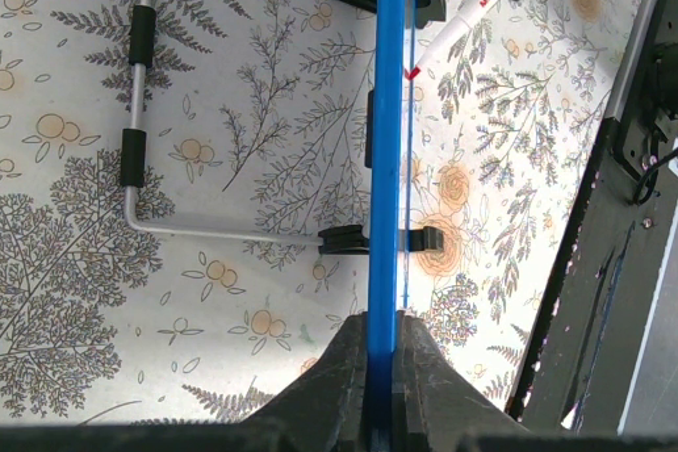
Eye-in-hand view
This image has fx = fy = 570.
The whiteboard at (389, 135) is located 2.2 inches from the end effector's fingertips.
